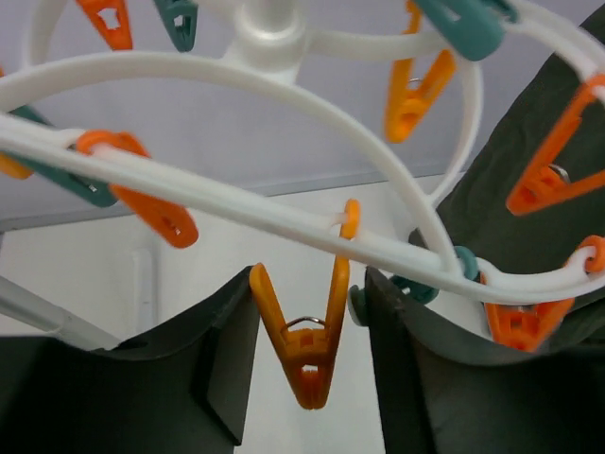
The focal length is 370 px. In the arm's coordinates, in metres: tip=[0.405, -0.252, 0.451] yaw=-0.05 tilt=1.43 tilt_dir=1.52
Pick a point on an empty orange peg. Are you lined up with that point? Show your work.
Empty orange peg: at (304, 342)
Where the gripper would land if lowered straight down: (306, 404)
Error right in the image: about -0.002 m
Error up in the image: about -0.027 m (as if seen from straight overhead; perspective puts the point's pixel above the landing spot)
Image right, in the arm's axes = (cos(yaw), sin(yaw)) = (cos(-0.05), sin(-0.05)) = (0.999, -0.050)
Image up, in the arm's axes = (-sin(yaw), cos(yaw)) = (0.050, 0.999)
Move = error right * image right + error up * image up = -0.002 * (0.999, -0.050) + (-0.027) * (0.050, 0.999) = (-0.003, -0.027) m
Goal = tip + move = (0.405, -0.252) + (-0.003, -0.027) = (0.402, -0.279) m
Distance to move = sqrt((-0.003)^2 + (-0.027)^2) = 0.027 m
Lined up (within 0.02 m)? 0.027 >= 0.02, so no
